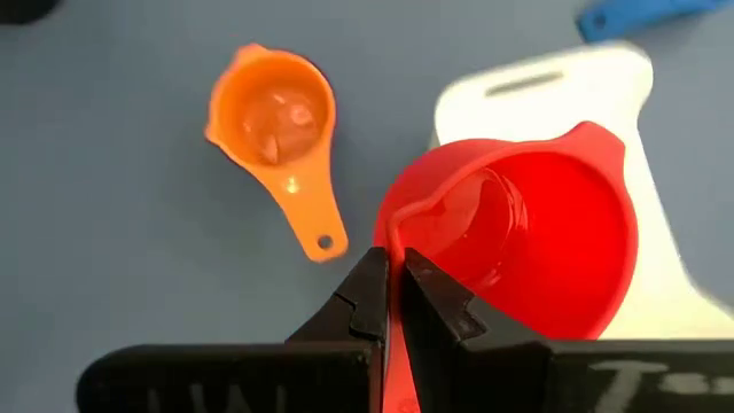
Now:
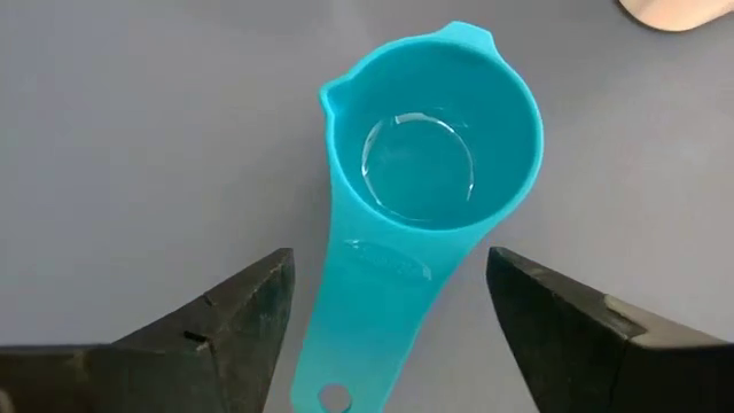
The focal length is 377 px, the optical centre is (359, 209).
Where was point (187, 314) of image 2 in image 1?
on the gripper
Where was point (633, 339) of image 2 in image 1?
on the gripper
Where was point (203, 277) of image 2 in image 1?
out of view
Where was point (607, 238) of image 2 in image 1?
out of view
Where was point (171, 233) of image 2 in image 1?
out of view
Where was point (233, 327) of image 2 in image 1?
on the gripper
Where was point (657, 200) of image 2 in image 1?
out of view
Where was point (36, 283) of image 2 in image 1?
out of view
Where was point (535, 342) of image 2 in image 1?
on the gripper
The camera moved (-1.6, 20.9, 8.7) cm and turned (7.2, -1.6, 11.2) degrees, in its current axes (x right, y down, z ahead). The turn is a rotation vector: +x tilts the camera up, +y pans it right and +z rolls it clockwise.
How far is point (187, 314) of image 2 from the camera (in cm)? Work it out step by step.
In image 1: it moves with the camera, so can't triangulate
Depth by eye ≈ 6.9 cm
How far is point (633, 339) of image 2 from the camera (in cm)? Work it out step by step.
In image 1: it moves with the camera, so can't triangulate
Depth by eye ≈ 5.8 cm
